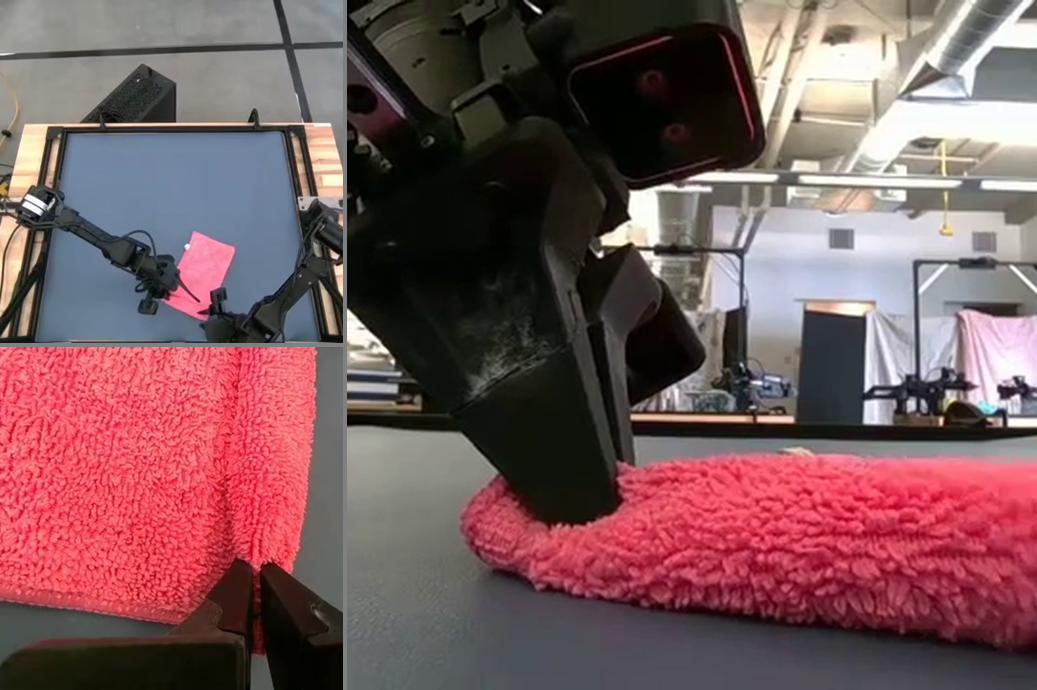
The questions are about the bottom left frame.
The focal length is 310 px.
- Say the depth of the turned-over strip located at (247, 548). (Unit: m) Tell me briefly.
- Along the camera's viewing axis, the turned-over strip located at (247, 548) is 0.103 m out.
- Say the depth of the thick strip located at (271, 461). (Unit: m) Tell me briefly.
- Along the camera's viewing axis, the thick strip located at (271, 461) is 0.111 m out.
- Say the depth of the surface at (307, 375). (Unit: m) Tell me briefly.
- Along the camera's viewing axis, the surface at (307, 375) is 0.123 m out.
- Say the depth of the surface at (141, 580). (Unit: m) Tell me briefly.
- Along the camera's viewing axis, the surface at (141, 580) is 0.103 m out.
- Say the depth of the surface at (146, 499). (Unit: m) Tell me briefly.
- Along the camera's viewing axis, the surface at (146, 499) is 0.108 m out.
